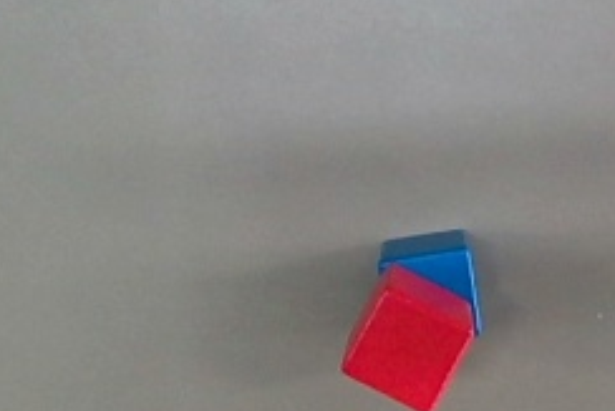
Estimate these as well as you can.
What's the actual width across the red block @ x=412, y=334?
Answer:
5 centimetres
Tell me the distance between the red block @ x=412, y=334 and the blue block @ x=442, y=253.
Answer:
6 centimetres
Range to the red block @ x=412, y=334?
Answer:
48 centimetres
